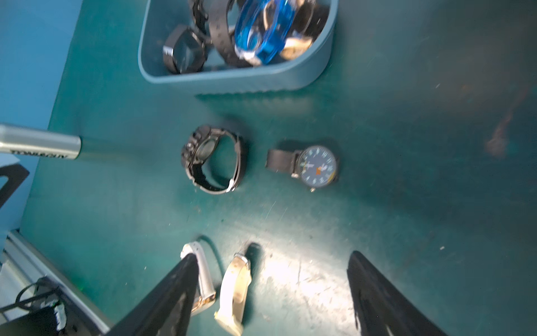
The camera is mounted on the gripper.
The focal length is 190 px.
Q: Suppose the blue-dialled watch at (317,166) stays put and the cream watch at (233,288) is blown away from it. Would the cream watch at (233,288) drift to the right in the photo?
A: No.
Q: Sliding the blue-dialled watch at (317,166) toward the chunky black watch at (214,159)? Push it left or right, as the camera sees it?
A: Left.
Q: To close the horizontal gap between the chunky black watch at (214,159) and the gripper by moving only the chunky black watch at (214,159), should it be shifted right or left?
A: Right.
